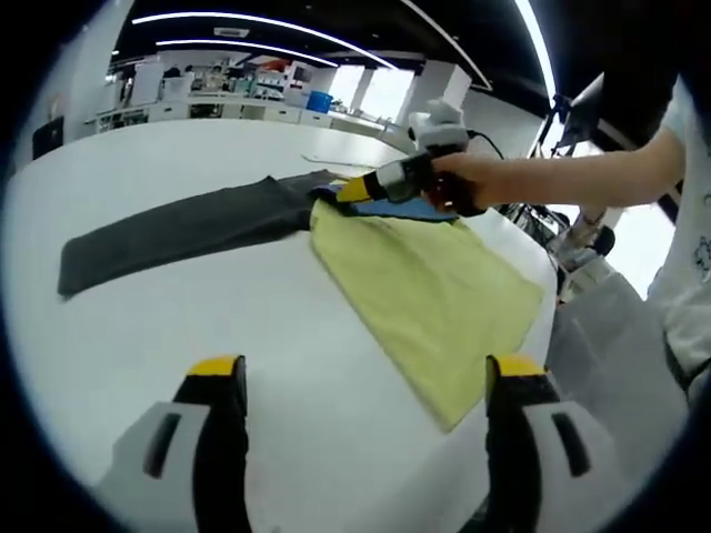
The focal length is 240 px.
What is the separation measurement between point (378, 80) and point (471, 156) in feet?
21.82

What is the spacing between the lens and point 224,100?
1.60 metres

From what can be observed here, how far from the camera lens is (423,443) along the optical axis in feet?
0.40

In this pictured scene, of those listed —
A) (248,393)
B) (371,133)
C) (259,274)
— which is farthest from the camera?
(371,133)

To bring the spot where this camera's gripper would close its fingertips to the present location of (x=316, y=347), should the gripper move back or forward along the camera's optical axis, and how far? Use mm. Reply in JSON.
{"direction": "forward", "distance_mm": 36}

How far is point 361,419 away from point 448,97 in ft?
16.16

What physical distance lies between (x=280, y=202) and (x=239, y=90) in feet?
18.55

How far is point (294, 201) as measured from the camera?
0.995 ft

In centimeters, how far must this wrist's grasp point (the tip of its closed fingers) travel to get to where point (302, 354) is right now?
5.0

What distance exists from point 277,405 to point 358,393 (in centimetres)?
5.5

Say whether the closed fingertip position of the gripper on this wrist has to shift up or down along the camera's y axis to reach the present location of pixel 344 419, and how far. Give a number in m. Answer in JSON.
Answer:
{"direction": "down", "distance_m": 0.047}

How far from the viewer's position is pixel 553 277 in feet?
1.69

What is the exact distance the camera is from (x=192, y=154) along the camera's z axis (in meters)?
0.34

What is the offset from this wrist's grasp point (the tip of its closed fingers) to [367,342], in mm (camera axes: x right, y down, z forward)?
(5, 11, 54)

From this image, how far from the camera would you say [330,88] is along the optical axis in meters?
5.45

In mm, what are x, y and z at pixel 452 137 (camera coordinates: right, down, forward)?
(107, -154, 244)

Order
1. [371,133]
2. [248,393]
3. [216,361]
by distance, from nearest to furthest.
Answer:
[216,361] < [248,393] < [371,133]

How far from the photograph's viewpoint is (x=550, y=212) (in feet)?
2.49

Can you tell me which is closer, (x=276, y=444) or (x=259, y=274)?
(x=276, y=444)

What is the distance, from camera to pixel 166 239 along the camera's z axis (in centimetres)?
17.2

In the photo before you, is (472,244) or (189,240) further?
(472,244)

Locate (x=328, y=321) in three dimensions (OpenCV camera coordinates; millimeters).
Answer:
(-29, 46, 182)

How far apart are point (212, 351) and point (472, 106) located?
19.570 feet

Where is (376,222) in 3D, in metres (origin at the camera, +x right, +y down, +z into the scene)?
(0.016, -0.058, 0.330)

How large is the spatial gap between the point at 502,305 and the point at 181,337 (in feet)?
1.17

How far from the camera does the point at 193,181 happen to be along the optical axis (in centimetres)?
27.0

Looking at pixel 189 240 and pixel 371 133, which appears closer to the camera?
pixel 189 240
